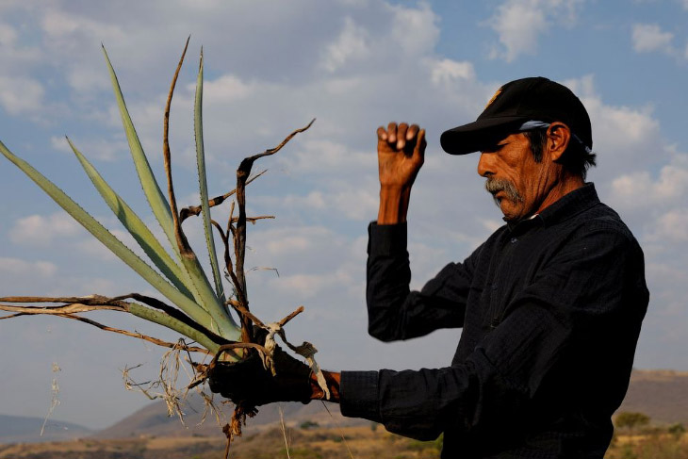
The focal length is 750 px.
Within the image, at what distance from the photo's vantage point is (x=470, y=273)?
3074mm

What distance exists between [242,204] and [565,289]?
3.64 feet

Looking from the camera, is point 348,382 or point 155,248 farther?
point 155,248

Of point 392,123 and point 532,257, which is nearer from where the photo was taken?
point 532,257

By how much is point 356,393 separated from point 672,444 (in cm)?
2831

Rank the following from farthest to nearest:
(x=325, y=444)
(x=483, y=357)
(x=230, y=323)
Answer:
(x=325, y=444) > (x=230, y=323) > (x=483, y=357)

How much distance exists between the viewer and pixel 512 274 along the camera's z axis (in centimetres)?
250

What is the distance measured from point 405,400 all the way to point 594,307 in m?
0.61

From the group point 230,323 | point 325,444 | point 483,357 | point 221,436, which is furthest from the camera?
point 221,436

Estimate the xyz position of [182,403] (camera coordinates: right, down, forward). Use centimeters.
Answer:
(-58, 62, 268)

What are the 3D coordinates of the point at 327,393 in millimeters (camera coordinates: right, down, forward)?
(-48, 473, 2162)

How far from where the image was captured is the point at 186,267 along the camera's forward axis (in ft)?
8.50

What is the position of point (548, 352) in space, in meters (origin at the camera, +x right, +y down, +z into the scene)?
(0.58, 0.35, 2.11)

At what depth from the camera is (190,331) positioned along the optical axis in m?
2.42

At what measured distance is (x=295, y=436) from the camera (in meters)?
43.3

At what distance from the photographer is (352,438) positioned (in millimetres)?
40094

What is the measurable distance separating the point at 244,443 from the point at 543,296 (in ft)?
141

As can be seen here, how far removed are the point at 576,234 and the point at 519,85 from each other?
61 centimetres

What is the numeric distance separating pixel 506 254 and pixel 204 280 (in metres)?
1.06

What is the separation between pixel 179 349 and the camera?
2.50 metres

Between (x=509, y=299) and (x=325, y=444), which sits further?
(x=325, y=444)

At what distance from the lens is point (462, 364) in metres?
2.12

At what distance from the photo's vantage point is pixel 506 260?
2594mm
